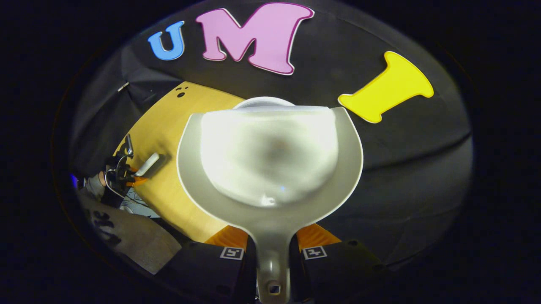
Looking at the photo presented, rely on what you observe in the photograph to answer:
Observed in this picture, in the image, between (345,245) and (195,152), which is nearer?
(345,245)

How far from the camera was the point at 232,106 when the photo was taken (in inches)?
24.12

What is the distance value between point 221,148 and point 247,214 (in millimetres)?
100

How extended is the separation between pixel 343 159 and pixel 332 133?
0.04 meters

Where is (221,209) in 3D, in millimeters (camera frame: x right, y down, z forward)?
(-50, 62, 120)

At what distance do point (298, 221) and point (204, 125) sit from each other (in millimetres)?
183

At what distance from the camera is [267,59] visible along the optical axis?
29.9 cm

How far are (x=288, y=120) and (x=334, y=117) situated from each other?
0.07 m

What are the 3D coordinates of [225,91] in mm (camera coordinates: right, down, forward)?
(-239, -379, 611)

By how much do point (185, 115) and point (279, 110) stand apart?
2.014 ft

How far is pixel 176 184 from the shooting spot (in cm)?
42.1

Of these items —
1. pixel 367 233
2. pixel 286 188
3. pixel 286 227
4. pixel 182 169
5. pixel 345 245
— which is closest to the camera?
pixel 345 245

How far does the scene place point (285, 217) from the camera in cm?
12.0

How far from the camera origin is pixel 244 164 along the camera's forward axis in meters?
0.17

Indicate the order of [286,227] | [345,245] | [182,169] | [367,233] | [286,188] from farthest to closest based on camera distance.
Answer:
[367,233] > [286,188] > [182,169] > [286,227] > [345,245]

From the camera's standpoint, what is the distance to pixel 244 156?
168 mm

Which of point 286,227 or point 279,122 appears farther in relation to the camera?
point 279,122

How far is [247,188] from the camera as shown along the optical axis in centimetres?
15.6

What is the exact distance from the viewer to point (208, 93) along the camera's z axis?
640 mm

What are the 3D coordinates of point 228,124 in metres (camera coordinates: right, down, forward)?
(-0.058, -0.047, 0.174)

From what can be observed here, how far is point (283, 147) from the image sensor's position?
0.555 ft

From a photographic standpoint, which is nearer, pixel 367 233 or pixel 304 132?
pixel 304 132

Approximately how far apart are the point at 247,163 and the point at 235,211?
69 mm
